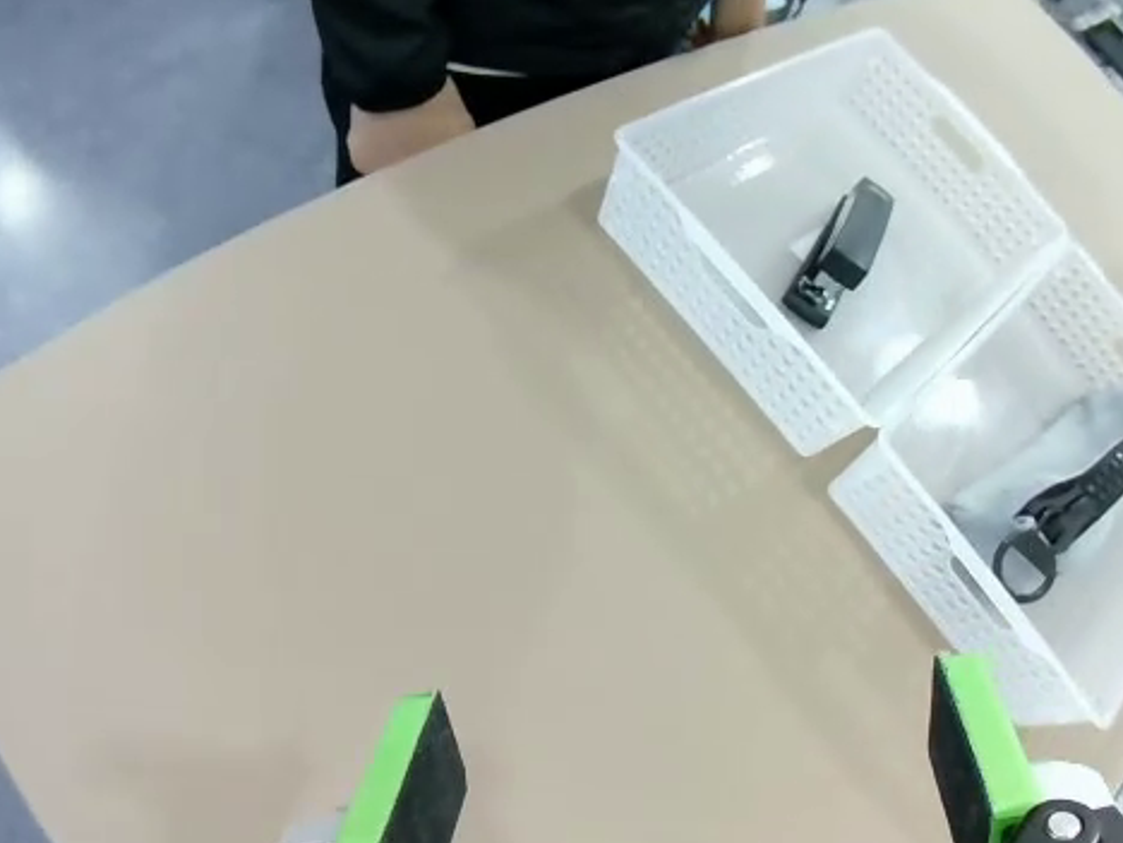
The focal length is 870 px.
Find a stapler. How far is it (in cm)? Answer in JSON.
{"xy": [843, 253], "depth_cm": 50.3}
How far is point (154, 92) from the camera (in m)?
1.513
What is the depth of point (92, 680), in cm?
33.7
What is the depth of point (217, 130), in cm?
152.2
